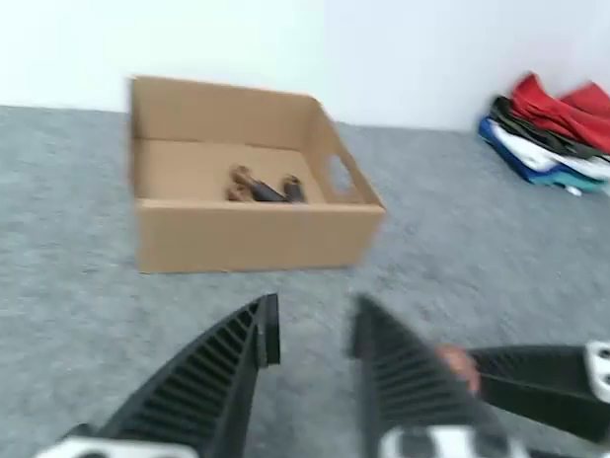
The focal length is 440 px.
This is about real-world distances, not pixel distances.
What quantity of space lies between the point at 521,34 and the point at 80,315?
64.2 centimetres

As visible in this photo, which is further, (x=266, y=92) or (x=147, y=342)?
(x=266, y=92)

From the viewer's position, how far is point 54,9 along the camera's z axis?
1.316ft

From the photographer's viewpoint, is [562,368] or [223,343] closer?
[223,343]

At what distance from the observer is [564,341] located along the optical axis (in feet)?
1.33

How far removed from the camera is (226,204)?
1.017 ft

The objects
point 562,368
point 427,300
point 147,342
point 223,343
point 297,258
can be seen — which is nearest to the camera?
point 223,343

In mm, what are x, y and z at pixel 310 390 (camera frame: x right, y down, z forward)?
(4, 108, 299)

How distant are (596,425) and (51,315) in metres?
0.29

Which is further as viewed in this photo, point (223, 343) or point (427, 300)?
point (427, 300)

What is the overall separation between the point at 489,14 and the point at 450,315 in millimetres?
415

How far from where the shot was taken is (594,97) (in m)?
0.67

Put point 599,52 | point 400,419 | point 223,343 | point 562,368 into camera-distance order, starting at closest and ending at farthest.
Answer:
point 400,419
point 223,343
point 562,368
point 599,52

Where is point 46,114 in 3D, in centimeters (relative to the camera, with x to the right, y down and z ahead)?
(-25.5, -11.4, 44.4)

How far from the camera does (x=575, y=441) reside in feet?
1.08

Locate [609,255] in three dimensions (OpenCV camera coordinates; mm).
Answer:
(369, 32, 540)

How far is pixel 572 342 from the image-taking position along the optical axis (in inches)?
16.06

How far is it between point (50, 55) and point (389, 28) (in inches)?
14.55

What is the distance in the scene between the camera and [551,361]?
0.16m

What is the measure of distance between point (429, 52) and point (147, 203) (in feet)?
1.48

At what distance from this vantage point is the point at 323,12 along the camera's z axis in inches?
19.60

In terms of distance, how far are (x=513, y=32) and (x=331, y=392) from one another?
558mm

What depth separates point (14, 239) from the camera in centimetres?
32.2
